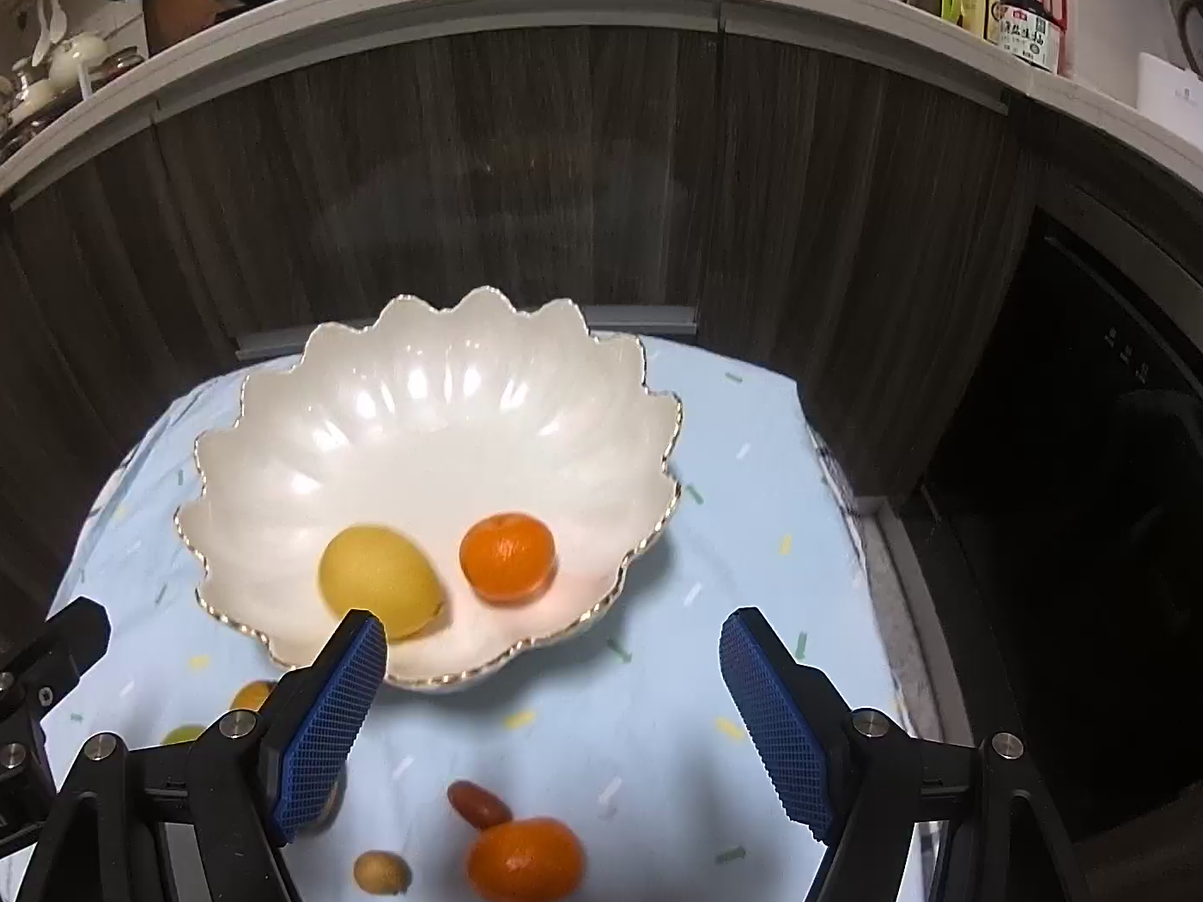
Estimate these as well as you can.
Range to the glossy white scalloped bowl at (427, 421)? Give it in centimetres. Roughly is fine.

36 cm

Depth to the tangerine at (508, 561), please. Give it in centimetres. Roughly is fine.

24 cm

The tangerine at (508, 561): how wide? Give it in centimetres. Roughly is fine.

5 cm

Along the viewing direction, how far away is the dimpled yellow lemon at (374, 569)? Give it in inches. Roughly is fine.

9 in

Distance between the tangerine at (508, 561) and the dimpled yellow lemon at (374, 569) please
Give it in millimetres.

62 mm

